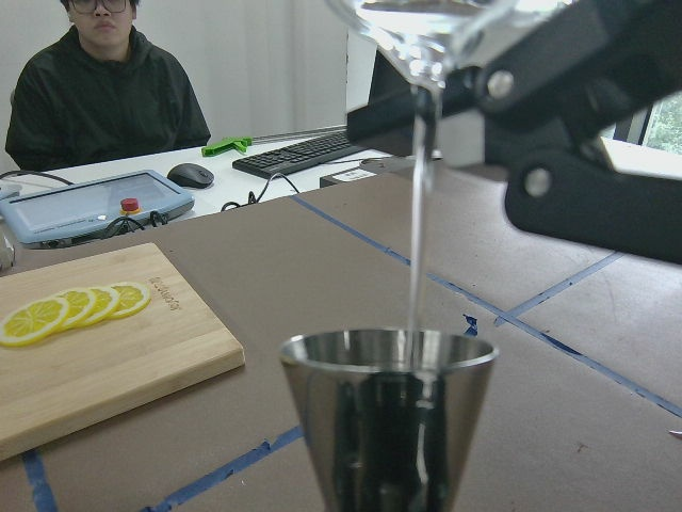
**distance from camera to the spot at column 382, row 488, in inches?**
4.7 inches.

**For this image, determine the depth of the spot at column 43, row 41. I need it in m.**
2.067 meters.

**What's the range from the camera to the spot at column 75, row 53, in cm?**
137.6 centimeters.

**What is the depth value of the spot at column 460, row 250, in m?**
0.613 meters.

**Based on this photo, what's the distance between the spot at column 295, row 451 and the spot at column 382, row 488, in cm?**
23.2 centimeters.

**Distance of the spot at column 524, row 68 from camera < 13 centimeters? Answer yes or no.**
Yes.

